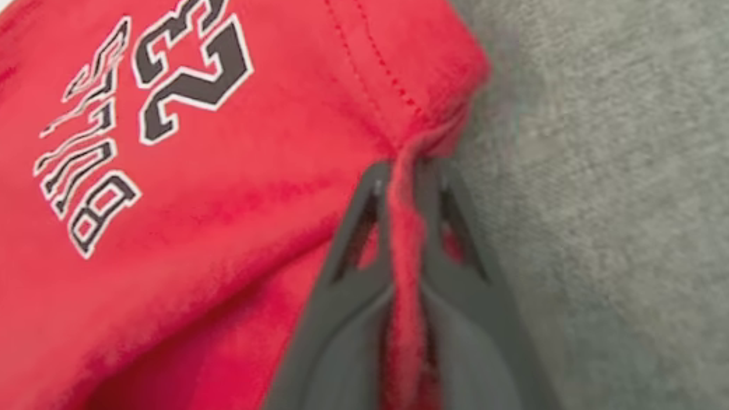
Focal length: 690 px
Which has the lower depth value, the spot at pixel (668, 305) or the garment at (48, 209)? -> The spot at pixel (668, 305)
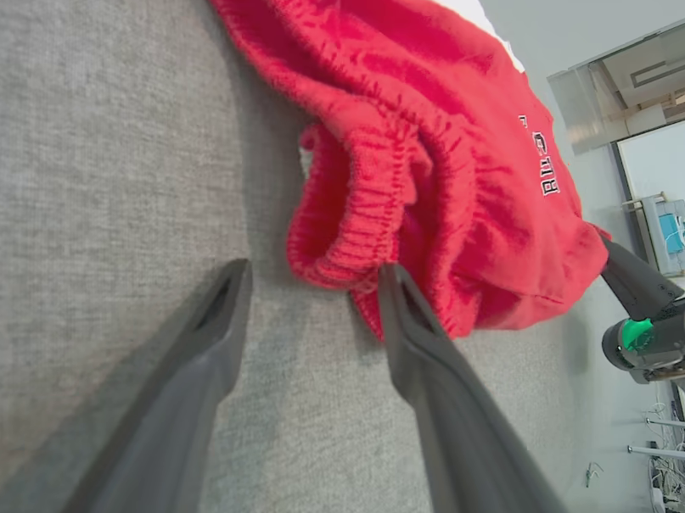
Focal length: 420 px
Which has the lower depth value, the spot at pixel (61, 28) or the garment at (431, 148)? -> The spot at pixel (61, 28)
